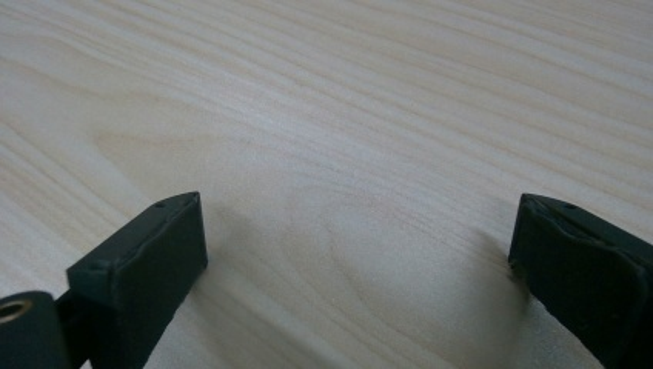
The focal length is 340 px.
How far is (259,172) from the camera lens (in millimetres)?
114

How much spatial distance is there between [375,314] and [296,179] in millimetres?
49

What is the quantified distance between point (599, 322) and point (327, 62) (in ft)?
0.39

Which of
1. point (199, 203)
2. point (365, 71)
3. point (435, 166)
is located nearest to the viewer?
point (199, 203)

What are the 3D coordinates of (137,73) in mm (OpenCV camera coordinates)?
(-78, -46, 137)

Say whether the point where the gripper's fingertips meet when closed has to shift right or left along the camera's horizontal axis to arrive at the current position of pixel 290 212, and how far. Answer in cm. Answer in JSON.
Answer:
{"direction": "left", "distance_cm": 2.0}

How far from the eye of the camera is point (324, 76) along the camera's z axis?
0.14 meters

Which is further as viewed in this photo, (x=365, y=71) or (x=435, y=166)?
(x=365, y=71)

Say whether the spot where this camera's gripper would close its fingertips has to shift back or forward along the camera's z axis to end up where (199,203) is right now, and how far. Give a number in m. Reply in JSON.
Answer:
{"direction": "back", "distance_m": 0.029}

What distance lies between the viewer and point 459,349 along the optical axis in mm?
89

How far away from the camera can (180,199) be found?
0.262ft

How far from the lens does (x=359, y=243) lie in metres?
0.10

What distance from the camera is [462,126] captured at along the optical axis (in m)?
0.12

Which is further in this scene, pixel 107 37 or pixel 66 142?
pixel 107 37

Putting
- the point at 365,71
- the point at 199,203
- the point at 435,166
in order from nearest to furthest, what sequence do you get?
the point at 199,203
the point at 435,166
the point at 365,71

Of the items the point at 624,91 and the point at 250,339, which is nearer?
the point at 250,339

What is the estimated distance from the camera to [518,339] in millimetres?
90

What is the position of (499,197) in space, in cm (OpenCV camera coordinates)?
(5.7, 0.4, 10.9)

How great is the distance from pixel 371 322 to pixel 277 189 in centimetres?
5.0

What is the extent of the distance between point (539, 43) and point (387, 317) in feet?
0.44

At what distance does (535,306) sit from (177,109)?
136mm

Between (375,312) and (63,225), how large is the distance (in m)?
0.10

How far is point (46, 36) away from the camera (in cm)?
14.8

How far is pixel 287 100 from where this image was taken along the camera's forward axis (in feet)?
0.42

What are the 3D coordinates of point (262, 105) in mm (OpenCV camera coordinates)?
(-24, -30, 127)

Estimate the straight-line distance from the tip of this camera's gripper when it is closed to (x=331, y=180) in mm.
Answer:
10

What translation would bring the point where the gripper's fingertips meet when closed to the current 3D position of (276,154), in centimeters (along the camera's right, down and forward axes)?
(-2.6, -1.7, 0.5)
